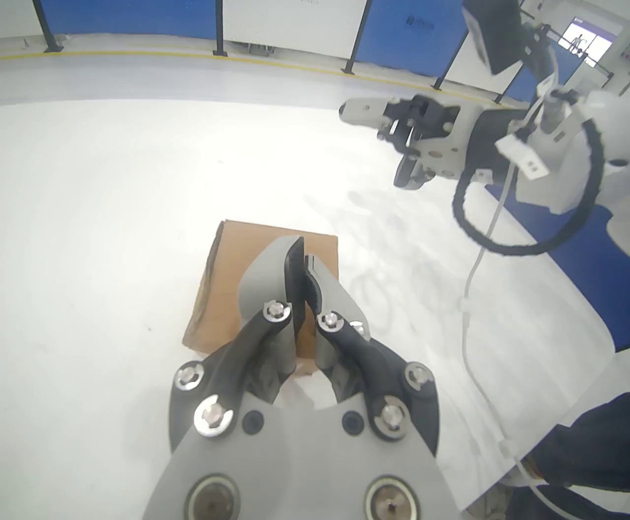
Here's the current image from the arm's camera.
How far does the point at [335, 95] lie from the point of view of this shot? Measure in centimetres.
230

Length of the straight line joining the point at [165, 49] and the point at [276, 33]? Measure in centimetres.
111

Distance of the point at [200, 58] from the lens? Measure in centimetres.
219

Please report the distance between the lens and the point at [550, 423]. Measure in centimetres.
20

